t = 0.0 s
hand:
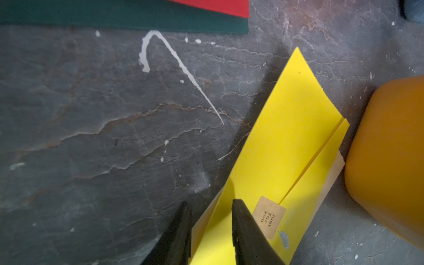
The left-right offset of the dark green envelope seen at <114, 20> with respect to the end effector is 1.9 inches to the left.
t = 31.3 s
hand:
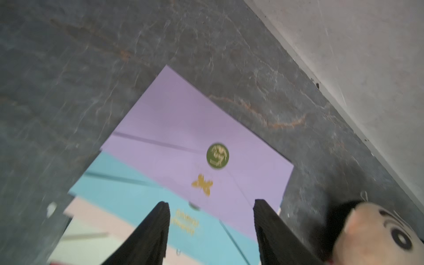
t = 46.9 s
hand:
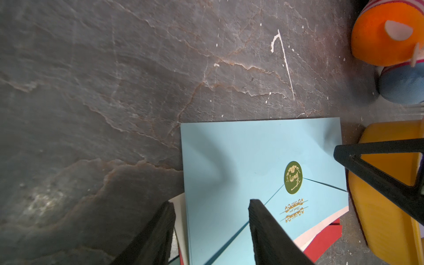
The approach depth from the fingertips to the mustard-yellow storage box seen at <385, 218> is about 2.7 inches.
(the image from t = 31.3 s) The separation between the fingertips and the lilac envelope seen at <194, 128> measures 4.0 inches.
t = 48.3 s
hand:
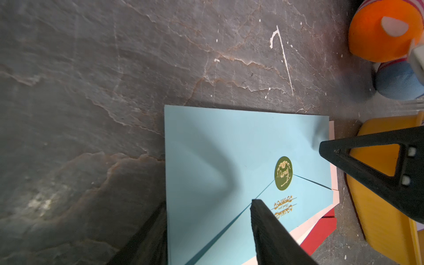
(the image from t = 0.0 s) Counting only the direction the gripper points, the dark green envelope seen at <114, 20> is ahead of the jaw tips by 1.0 inches.
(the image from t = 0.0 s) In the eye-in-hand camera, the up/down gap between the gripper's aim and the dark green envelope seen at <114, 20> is 3.9 inches up.
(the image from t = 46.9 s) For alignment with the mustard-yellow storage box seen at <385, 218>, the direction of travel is right.
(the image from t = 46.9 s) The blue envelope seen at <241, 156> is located 1.8 inches from the end effector's fingertips.
